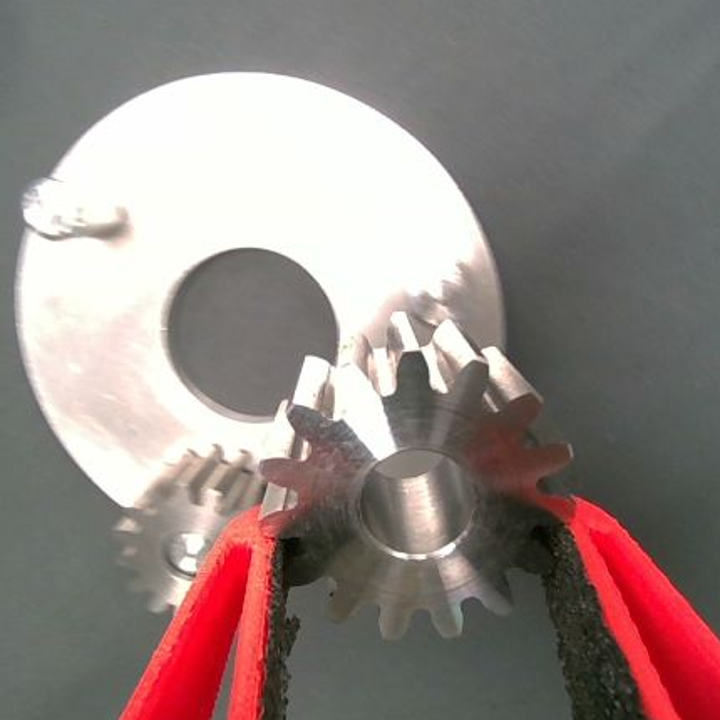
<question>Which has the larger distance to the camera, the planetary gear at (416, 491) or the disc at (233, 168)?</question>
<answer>The disc.</answer>
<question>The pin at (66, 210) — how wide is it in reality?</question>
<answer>Approx. 1.2 centimeters.</answer>
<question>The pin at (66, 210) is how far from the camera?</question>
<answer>Approx. 14.7 centimeters.</answer>
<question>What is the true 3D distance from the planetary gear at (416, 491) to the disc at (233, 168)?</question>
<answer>Approx. 10.7 centimeters.</answer>
